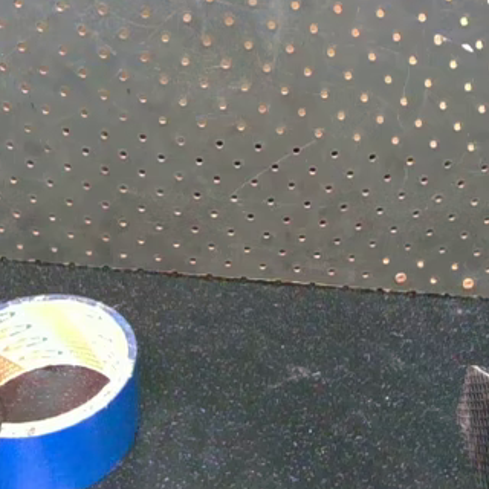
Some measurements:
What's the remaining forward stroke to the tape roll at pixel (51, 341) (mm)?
127 mm

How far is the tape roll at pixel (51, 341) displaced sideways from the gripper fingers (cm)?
Left 11.3 cm

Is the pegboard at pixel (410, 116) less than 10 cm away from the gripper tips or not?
No

